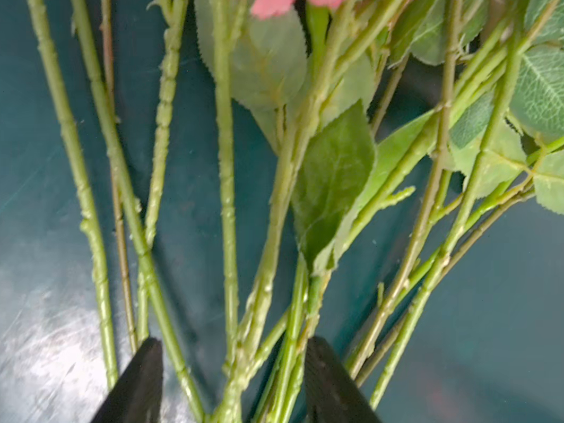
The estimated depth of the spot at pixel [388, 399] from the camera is 24 centimeters.
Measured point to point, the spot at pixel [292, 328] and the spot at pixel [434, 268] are 8 centimeters apart.
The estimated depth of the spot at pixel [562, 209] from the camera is 22 centimeters.
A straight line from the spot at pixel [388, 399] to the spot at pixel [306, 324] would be 11 centimeters long.
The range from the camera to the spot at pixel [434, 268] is 19 centimeters.
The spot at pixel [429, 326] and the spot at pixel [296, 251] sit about 11 centimeters from each other.
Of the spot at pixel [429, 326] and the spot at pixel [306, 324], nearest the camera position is the spot at pixel [306, 324].
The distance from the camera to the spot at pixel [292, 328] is 16 centimeters.
